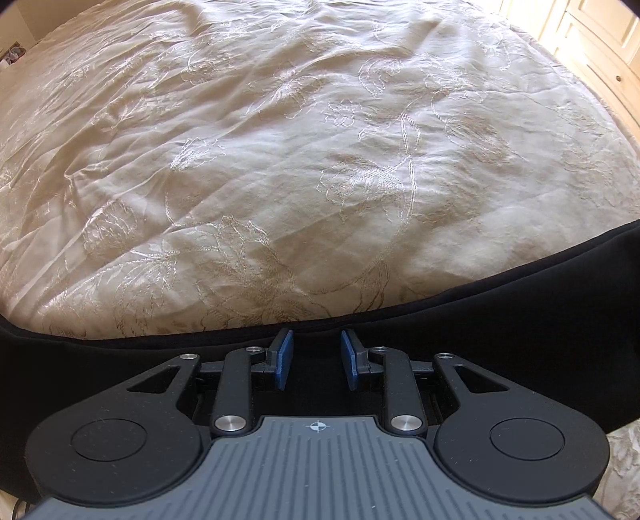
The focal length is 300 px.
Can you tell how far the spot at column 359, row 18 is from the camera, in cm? 28.0 cm
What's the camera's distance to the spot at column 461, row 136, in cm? 20.1 cm
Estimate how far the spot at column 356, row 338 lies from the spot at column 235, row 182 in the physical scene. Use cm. 13.0 cm
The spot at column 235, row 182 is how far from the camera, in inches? 7.5 in
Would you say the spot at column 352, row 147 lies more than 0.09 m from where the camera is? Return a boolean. true
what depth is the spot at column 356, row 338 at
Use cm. 12.7 cm
